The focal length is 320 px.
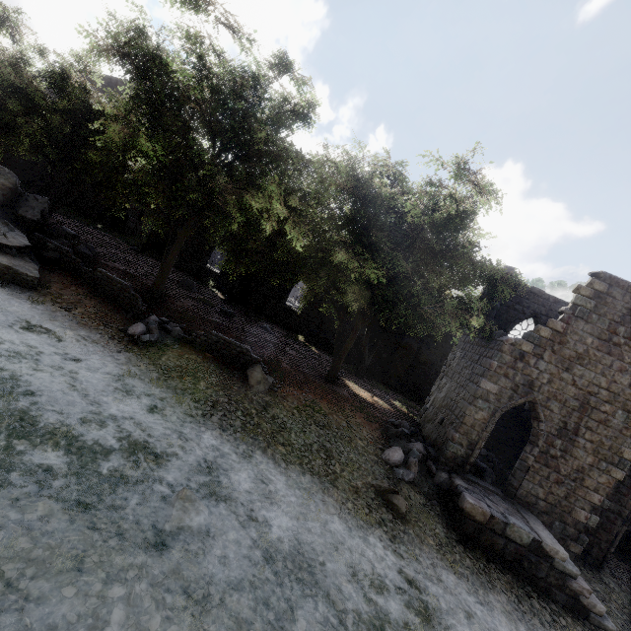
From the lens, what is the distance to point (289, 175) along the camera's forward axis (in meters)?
15.6

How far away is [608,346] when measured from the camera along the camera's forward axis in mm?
12242

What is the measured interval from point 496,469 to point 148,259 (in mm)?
25568

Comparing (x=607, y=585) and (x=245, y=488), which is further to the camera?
(x=607, y=585)

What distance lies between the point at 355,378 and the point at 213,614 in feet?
55.4

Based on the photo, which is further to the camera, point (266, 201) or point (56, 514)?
point (266, 201)

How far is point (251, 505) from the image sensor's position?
802 centimetres

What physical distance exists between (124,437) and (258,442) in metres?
3.82

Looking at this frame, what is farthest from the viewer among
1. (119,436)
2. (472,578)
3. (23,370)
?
(472,578)

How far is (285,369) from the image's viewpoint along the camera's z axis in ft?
49.6

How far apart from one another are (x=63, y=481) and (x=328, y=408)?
30.9 ft

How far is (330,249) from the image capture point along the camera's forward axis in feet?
46.9

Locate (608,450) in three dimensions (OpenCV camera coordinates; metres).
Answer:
(11.33, 5.20, 12.19)

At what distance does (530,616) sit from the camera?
9195mm

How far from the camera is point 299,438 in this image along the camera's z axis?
11.2 m

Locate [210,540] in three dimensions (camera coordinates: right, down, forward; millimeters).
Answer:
(-2250, 4828, 6762)

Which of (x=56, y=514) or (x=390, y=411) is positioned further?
(x=390, y=411)

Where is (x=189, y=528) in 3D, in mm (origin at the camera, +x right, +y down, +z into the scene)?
(-2644, 4490, 6637)

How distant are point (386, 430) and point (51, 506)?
1204cm

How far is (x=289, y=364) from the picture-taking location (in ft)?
52.5

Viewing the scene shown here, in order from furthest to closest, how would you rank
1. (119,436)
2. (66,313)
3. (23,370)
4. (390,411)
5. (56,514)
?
(390,411), (66,313), (23,370), (119,436), (56,514)

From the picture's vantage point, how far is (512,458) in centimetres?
1781

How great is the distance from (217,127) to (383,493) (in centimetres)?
1493
